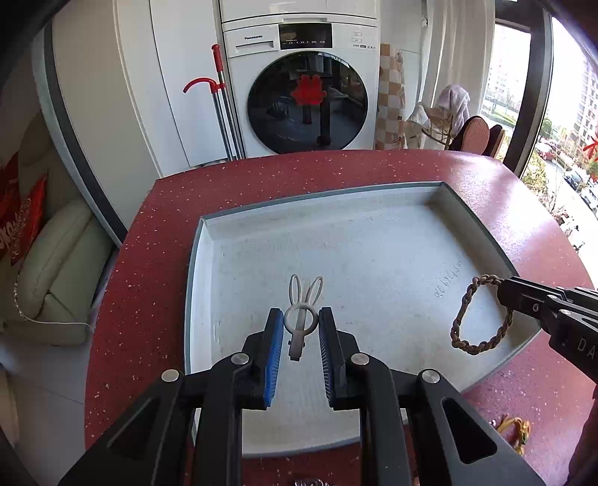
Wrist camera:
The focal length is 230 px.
**Question:** What's the camera's distance to the spot at (x=264, y=60)? Answer in centimeters. Answer in a sentence.
**Answer:** The spot at (x=264, y=60) appears at a camera distance of 60.7 cm.

**Question:** Between the spot at (x=404, y=178) and the spot at (x=264, y=60), how far is it? Answer in centimeters. Answer in a sentence.
**Answer:** The segment joining the spot at (x=264, y=60) and the spot at (x=404, y=178) has a length of 72.7 cm.

**Question:** Measure the straight-line distance from the spot at (x=354, y=447) to the spot at (x=438, y=254). Answer in centimeters. Answer in a sentence.
**Answer:** Between the spot at (x=354, y=447) and the spot at (x=438, y=254), the distance is 19.6 cm.

**Question:** Of the spot at (x=354, y=447) and the spot at (x=228, y=134), which lies nearer to the camera? Answer in a sentence.
**Answer:** Between the spot at (x=354, y=447) and the spot at (x=228, y=134), the one more in the foreground is the spot at (x=354, y=447).

**Question:** Depth reading at the spot at (x=197, y=337)? Answer in centimeters. Answer in a sentence.
**Answer:** From the look of it, the spot at (x=197, y=337) is 15.4 cm from the camera.

**Question:** Pick the farther one: the spot at (x=404, y=178) or the spot at (x=438, y=254). Answer in a sentence.
**Answer:** Of the pair the spot at (x=404, y=178) and the spot at (x=438, y=254), the one farther out is the spot at (x=404, y=178).

